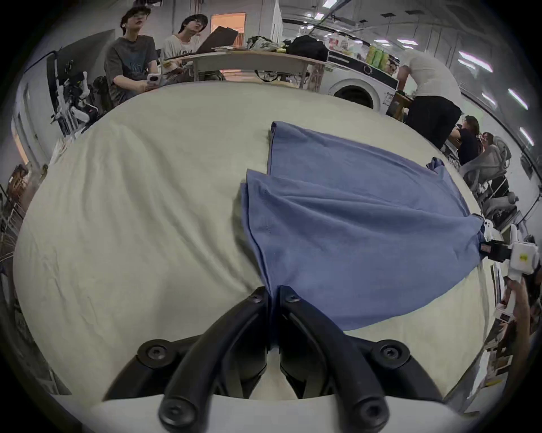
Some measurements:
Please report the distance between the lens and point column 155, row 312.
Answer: 9.8 centimeters
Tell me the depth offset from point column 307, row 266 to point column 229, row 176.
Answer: 5.4 centimeters
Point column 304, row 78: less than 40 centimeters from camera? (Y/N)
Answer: N
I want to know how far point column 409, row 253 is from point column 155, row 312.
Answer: 28.0 centimeters
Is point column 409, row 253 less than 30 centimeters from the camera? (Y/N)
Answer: Y
